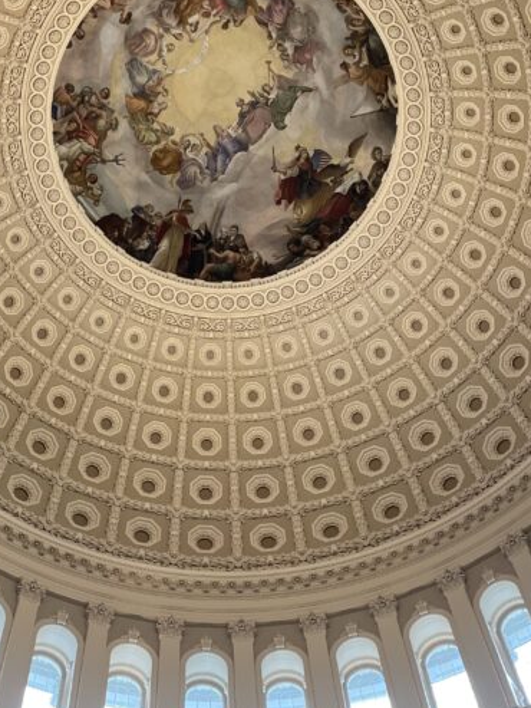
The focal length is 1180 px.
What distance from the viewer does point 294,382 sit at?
100ft

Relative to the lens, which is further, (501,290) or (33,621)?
(501,290)

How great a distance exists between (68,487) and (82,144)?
29.0 feet

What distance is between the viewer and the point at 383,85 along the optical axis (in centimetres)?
2980

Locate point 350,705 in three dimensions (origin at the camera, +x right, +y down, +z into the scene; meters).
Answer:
(1.67, 6.91, 23.85)

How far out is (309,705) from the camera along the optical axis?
23.9m

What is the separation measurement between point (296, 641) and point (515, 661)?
474 centimetres

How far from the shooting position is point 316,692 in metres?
23.9

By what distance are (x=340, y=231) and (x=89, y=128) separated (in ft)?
23.3

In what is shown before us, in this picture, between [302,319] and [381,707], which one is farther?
[302,319]

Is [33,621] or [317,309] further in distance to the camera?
[317,309]

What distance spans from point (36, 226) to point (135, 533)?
814cm

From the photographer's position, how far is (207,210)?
31.8 m

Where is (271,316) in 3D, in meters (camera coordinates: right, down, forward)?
(0.17, -0.99, 30.82)

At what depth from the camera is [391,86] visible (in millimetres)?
29670

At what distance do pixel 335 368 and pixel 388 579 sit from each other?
6.35 m

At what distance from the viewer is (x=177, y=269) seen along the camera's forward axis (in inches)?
1226

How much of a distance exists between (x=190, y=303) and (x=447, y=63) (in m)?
8.91

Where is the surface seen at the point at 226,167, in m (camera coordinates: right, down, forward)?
(-1.07, -5.08, 31.80)

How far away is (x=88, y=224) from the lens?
30146mm

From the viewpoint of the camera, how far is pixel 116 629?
2510cm
